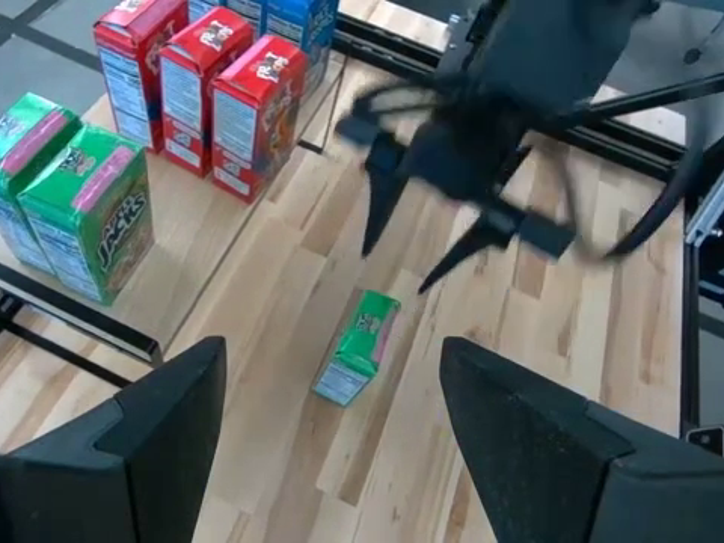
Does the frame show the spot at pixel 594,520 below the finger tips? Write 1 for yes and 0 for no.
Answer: 1
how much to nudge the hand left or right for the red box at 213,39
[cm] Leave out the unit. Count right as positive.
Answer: -7.3
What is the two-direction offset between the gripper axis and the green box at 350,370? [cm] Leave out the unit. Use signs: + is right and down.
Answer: +3.7, +16.7
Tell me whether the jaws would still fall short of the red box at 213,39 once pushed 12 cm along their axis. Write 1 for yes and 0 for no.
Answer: 1
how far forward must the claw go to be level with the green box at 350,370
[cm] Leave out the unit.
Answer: 27.5
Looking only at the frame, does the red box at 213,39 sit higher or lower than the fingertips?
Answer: higher
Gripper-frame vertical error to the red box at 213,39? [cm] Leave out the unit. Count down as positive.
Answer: -9.7
